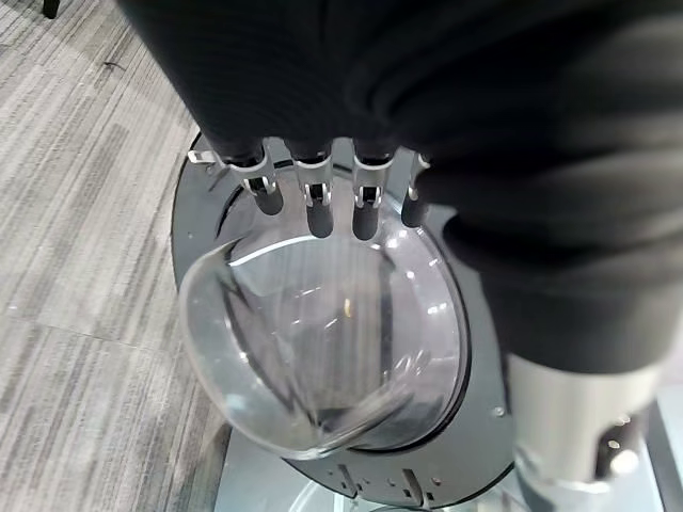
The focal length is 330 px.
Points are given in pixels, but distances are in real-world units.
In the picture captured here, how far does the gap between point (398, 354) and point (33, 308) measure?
54.1cm

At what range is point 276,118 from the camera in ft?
0.258

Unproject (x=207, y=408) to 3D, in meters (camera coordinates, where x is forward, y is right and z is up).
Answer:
(0.636, -0.266, -0.254)

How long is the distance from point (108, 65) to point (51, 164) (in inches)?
10.48

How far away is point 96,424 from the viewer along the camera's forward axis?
50.8 centimetres

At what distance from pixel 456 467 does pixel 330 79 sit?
1.153 ft

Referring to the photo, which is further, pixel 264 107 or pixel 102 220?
pixel 102 220

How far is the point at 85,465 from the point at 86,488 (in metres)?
0.031

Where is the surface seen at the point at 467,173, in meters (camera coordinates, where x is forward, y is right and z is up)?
(0.062, 0.022, 0.019)

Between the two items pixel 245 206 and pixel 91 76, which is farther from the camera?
pixel 91 76

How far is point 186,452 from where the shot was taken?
0.589m

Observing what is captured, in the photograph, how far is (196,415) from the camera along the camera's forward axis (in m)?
0.620

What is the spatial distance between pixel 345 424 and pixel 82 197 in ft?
1.946

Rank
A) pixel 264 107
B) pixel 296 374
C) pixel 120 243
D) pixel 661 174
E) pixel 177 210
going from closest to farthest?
1. pixel 661 174
2. pixel 264 107
3. pixel 296 374
4. pixel 177 210
5. pixel 120 243

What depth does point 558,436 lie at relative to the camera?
7.8cm

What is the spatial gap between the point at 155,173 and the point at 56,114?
171 mm

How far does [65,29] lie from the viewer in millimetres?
626

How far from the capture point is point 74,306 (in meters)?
0.527

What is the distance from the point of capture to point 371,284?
0.299 meters

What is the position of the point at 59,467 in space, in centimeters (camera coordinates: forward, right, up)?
(46.3, -40.2, -27.0)

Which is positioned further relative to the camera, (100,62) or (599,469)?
(100,62)

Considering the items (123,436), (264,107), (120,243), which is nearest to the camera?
(264,107)

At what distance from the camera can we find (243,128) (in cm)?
8.4
